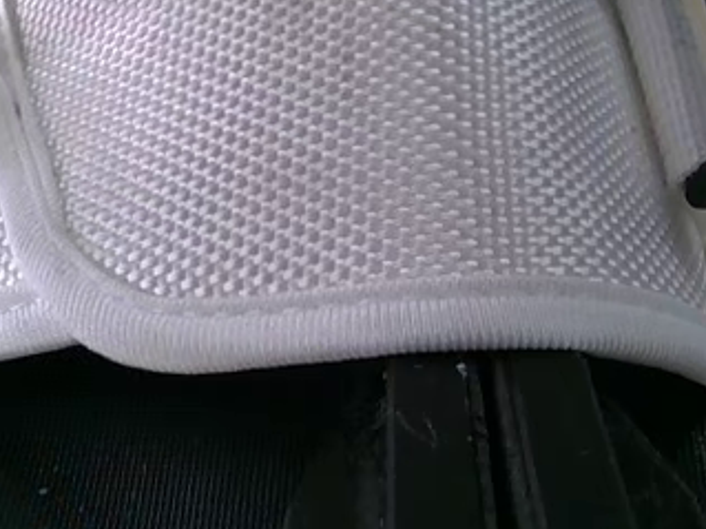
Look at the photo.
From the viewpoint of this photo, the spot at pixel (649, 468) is 6.6 centimeters away.
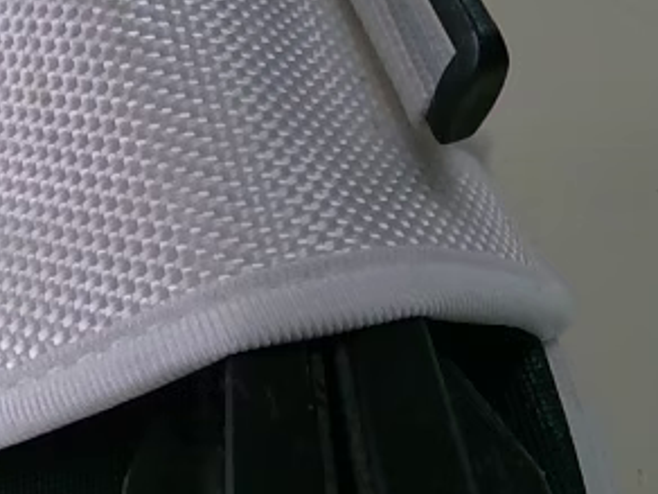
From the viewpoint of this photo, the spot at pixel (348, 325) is 7.1 centimeters away.
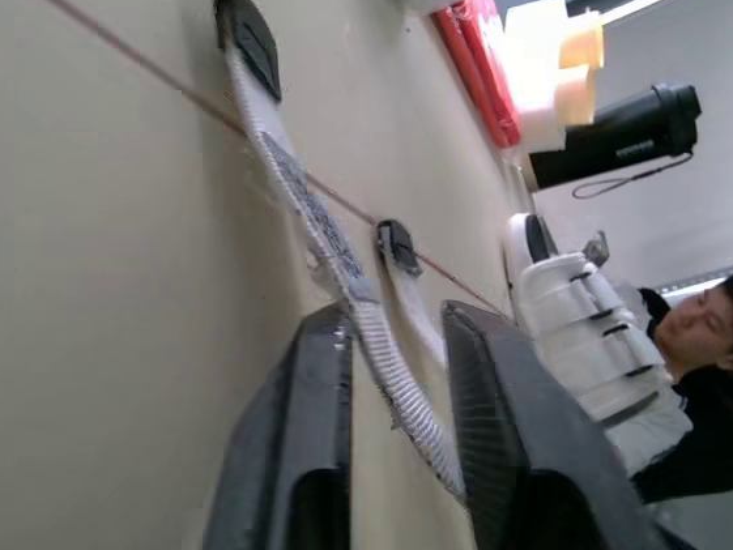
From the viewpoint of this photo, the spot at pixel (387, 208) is 19.6 centimeters away.
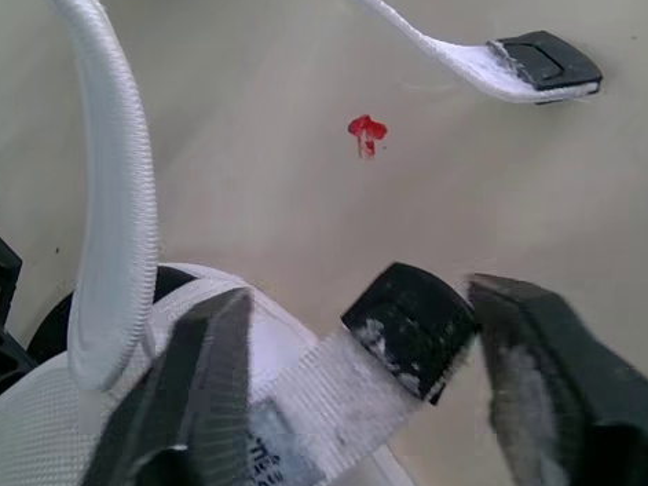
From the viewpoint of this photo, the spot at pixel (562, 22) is 14.6 centimeters away.
